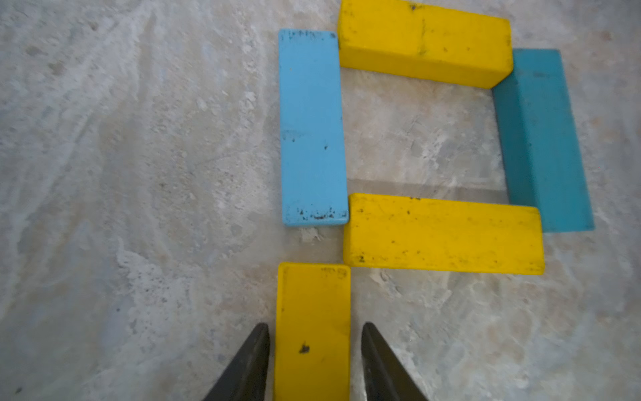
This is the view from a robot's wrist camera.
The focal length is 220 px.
How much left-right adjustment before the fingers are lined up with the yellow block seen at (401, 233) (m)?
Answer:
0.037 meters to the right
In this image, how far are the gripper's fingertips from the yellow bar seen at (312, 304) (m)?
Answer:
Approximately 0.014 meters
Per the end effector's camera, does it need to go up or down to point at the yellow block seen at (401, 233)?
Answer:
Up
0.008 meters forward along the gripper axis — would that still leave it short of the yellow block seen at (401, 233)?
Answer:
Yes
